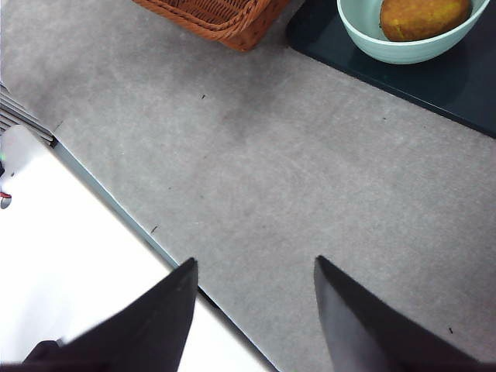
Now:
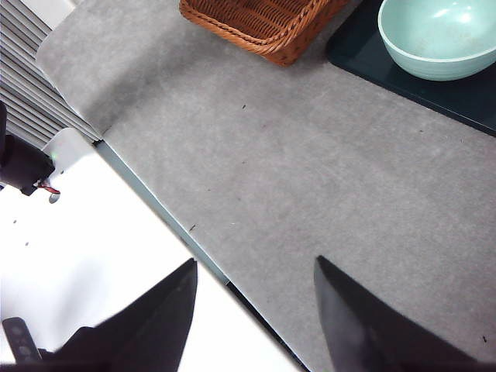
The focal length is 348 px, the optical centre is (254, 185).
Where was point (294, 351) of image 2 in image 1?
[263, 352]
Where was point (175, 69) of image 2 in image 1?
[128, 57]
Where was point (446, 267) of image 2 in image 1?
[412, 259]
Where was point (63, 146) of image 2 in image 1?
[13, 146]
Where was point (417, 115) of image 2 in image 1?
[380, 101]
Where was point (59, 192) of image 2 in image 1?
[10, 196]
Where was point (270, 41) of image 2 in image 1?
[225, 26]
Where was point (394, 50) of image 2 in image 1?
[355, 34]
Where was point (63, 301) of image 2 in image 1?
[21, 314]
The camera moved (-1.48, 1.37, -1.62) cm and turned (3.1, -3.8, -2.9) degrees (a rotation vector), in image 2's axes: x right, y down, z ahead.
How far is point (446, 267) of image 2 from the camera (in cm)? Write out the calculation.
In image 1: (412, 259)
Lens distortion: small
Corrected for the turn = (412, 259) rotated by (-3.1, 3.8, 2.9) degrees = (439, 291)
Shift in y = 291 - 267 = 24 px
Pixels from centre = 291 - 185 = 106 px
Depth = (focal length * move down - pixels from centre * move ahead) / shift = (348 * 1.37 - 106 * (-1.62)) / 24 = (476.76 - (-171.72)) / 24 = 648.48 / 24 = 27.0 cm
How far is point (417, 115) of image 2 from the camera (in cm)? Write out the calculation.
In image 1: (380, 101)
Lens distortion: small
Corrected for the turn = (380, 101) rotated by (-3.1, 3.8, 2.9) degrees = (409, 126)
Shift in y = 126 - 115 = 11 px
Pixels from centre = 126 - 185 = -59 px
Depth = (focal length * move down - pixels from centre * move ahead) / shift = (348 * 1.37 - (-59) * (-1.62)) / 11 = (476.76 - 95.58) / 11 = 381.18 / 11 = 34.7 cm
